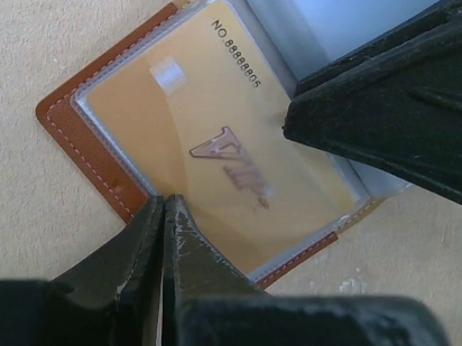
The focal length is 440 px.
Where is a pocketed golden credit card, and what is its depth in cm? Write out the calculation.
Location: (194, 106)
Edges: (151, 45), (288, 249)
Size in pixels = √((288 - 151)² + (249 - 45)²) = 246 px
Real size ≈ 9.1 cm
Depth = focal length × real size / size in pixels = 440 × 9.1 / 246 = 16.3 cm
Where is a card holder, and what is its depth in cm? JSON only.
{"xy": [166, 114], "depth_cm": 14.9}
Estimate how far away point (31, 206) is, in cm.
14.7
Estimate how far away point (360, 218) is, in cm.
17.7
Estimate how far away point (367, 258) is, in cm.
17.9
